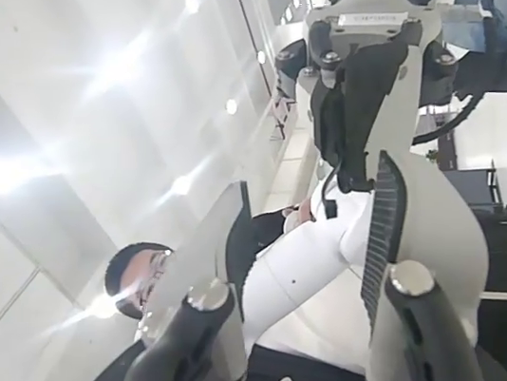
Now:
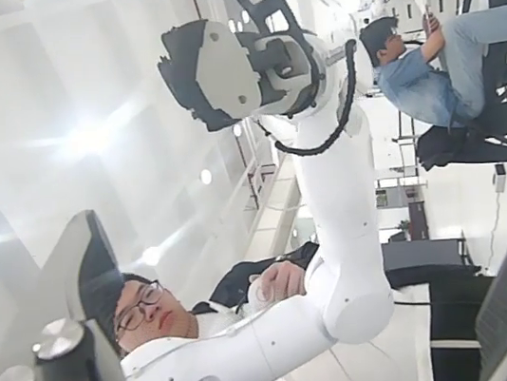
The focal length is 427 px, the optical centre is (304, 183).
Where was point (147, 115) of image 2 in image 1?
[170, 43]
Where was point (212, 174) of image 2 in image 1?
[237, 104]
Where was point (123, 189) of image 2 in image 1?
[151, 120]
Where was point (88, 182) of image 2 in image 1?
[116, 113]
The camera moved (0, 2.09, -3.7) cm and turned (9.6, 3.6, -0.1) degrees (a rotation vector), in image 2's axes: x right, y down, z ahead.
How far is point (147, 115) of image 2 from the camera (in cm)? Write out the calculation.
In image 1: (170, 43)
Lens distortion: small
Without the rotation = (170, 43) rotated by (-9.6, -3.6, 0.1) degrees = (146, 116)
Shift in x = 146 - 147 = -1 px, too small to triangulate
Depth ≈ 576.0 cm
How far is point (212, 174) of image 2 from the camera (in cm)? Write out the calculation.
In image 1: (237, 104)
Lens distortion: small
Without the rotation = (237, 104) rotated by (-9.6, -3.6, 0.1) degrees = (211, 176)
Shift in y = 176 - 174 = 2 px, too small to triangulate
Depth ≈ 670.2 cm
